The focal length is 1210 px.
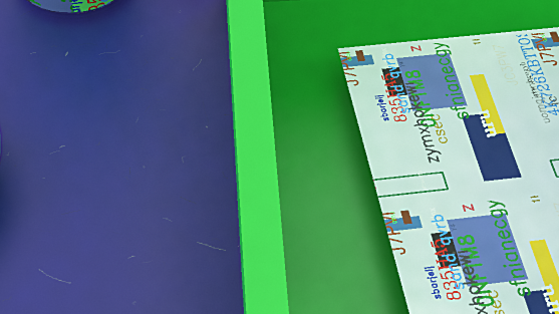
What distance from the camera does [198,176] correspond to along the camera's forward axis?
55.8cm

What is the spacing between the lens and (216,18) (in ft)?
2.043

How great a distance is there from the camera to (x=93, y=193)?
551mm

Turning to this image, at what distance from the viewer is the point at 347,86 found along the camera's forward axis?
0.589m
